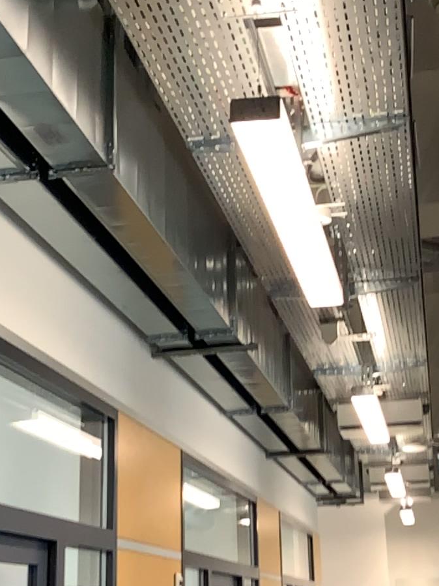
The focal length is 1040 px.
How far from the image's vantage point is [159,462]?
4.70 meters

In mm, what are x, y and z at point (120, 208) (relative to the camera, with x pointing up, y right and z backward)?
(267, -309, -3289)

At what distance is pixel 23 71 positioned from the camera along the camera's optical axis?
242 centimetres

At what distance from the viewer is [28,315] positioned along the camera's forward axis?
10.8 ft

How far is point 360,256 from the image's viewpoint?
422cm

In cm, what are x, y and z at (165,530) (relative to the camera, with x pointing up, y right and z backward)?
(-104, -24, -457)

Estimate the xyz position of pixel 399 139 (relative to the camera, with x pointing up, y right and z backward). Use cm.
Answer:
(50, 59, -337)

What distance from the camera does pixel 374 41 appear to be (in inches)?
108

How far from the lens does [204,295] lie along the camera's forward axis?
4863 mm

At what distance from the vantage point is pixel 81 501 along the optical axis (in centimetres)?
411

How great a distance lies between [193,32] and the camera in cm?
269

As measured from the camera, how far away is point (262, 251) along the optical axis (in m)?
4.46
